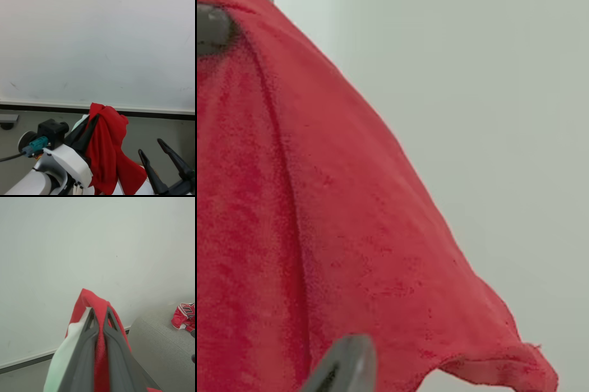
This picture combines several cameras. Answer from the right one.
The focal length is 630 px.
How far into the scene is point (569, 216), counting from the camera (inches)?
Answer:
30.0
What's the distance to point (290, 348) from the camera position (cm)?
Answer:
15.3
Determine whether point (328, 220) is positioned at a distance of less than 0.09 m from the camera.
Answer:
No.
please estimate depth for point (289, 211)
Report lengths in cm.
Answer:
16.5
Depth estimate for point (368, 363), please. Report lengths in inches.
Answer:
4.1
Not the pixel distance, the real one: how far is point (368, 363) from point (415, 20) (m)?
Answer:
0.872
